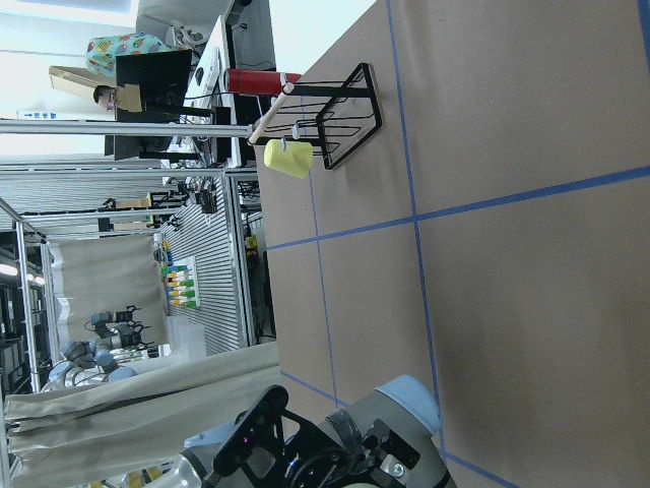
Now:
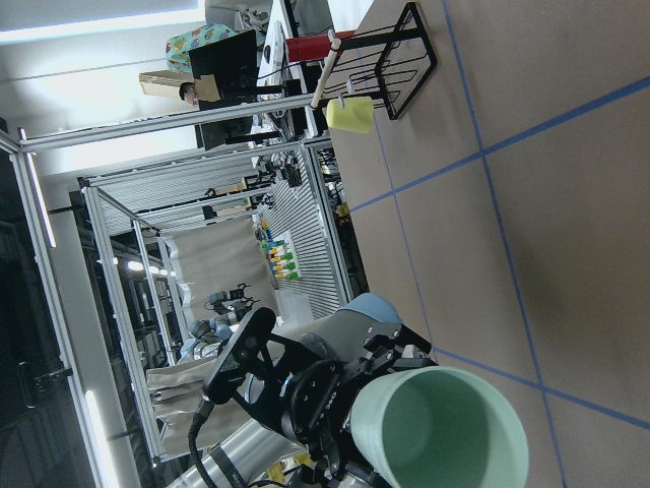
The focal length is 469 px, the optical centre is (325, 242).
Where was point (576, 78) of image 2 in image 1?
[515, 168]
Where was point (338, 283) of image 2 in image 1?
[241, 318]
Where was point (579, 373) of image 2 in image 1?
[483, 444]
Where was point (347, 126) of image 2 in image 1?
[284, 168]
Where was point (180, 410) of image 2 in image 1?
[40, 444]
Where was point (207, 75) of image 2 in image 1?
[132, 85]
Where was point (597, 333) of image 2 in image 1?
[506, 407]
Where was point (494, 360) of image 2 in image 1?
hidden
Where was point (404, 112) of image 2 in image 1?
[341, 164]
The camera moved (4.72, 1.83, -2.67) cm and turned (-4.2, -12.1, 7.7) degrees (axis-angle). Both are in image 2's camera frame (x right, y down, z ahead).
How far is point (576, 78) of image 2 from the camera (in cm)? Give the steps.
Match in image 1: (515, 168)
Lens distortion: small
With the camera's turn undone = (515, 168) rotated by (4.2, 12.1, -7.7) degrees = (631, 86)
Shift in x = 631 - 576 = 55 px
Pixels from centre = 631 - 325 = 306 px
Depth = (focal length * move right - pixels from centre * move ahead) / shift = (469 * 4.72 - 306 * (-2.67)) / 55 = (2213.68 - (-817.02)) / 55 = 3030.7 / 55 = 55.1 cm
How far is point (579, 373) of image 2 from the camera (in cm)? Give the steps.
Match in image 1: (483, 444)
Lens distortion: small
With the camera's turn undone = (483, 444) rotated by (4.2, 12.1, -7.7) degrees = (624, 392)
Shift in x = 624 - 579 = 45 px
Pixels from centre = 624 - 325 = 299 px
Depth = (focal length * move right - pixels from centre * move ahead) / shift = (469 * 4.72 - 299 * (-2.67)) / 45 = (2213.68 - (-798.33)) / 45 = 3012.01 / 45 = 66.9 cm
